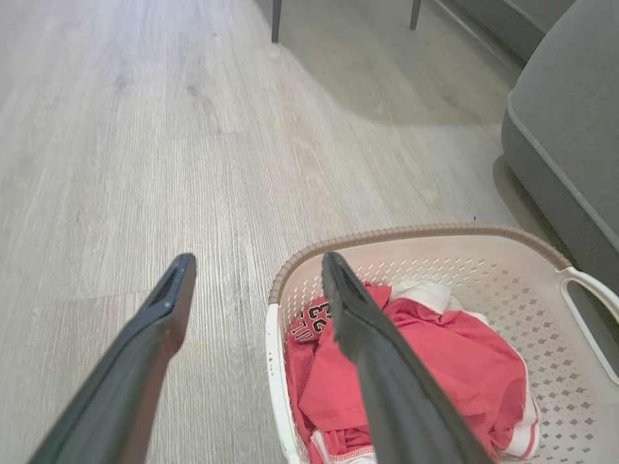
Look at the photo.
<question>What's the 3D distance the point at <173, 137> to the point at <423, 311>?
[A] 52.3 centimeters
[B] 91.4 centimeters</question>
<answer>[A] 52.3 centimeters</answer>
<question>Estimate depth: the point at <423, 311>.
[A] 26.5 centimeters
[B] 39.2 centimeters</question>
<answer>[B] 39.2 centimeters</answer>
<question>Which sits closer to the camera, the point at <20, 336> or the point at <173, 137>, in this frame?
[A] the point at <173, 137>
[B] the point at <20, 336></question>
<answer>[B] the point at <20, 336></answer>
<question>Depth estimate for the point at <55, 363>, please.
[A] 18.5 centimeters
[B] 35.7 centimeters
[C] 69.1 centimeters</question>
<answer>[B] 35.7 centimeters</answer>
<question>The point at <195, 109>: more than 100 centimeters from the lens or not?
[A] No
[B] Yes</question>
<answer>[A] No</answer>
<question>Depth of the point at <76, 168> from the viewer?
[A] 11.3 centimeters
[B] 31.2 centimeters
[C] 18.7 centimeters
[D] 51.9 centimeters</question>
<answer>[D] 51.9 centimeters</answer>
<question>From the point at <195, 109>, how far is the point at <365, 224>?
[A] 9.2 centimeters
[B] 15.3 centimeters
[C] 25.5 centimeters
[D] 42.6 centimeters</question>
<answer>[D] 42.6 centimeters</answer>
